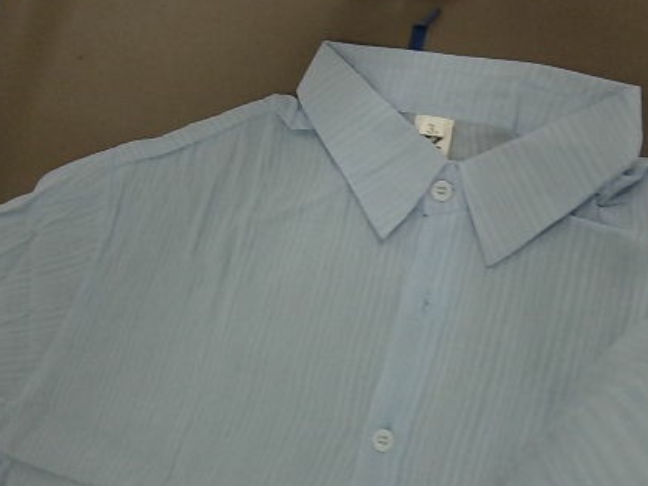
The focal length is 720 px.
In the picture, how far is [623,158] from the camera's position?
0.373 meters

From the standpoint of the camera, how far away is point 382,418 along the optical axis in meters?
0.410

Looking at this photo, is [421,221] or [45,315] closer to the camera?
[421,221]

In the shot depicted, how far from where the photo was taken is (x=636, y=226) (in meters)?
0.371

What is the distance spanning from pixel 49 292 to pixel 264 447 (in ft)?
0.695

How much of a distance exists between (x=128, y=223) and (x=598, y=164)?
320 mm

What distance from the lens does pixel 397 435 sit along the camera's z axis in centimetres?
40.5

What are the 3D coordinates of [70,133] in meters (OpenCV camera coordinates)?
(-0.193, -0.084, 0.564)

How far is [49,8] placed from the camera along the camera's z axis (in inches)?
23.80

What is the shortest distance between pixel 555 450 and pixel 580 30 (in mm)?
292

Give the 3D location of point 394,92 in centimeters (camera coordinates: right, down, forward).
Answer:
(4.5, -9.4, 44.9)

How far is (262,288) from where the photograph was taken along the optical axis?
1.516 feet

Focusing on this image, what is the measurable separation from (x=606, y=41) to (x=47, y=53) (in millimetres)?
430

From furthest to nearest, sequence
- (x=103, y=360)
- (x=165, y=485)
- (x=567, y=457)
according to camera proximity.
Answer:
(x=103, y=360), (x=165, y=485), (x=567, y=457)

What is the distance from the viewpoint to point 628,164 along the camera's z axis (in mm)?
373

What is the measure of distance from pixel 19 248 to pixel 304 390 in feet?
0.872

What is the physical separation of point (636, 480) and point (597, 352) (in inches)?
7.55

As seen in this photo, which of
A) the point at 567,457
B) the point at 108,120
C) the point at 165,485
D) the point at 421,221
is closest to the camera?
the point at 567,457

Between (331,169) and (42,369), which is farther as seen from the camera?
(42,369)

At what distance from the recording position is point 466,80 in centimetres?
42.9

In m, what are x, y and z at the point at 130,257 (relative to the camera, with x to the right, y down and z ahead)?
(-0.135, 0.010, 0.513)

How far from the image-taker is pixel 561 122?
0.397 m

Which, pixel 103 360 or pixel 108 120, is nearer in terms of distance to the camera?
pixel 103 360
